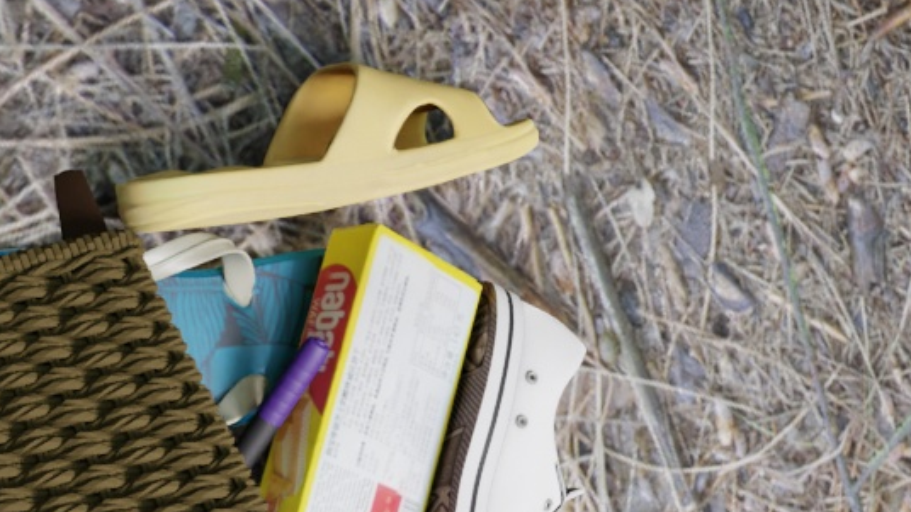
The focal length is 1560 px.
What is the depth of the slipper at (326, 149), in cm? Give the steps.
Opposite edges: (121, 221), (533, 122)
Real span across the view ≈ 23.7 cm
Span in the image = √((533 − 121)² + (221 − 122)²) = 424 px
Distance from the camera = focal length × real span ÷ span in the image = 1560 × 23.7 ÷ 424 = 87.2 cm
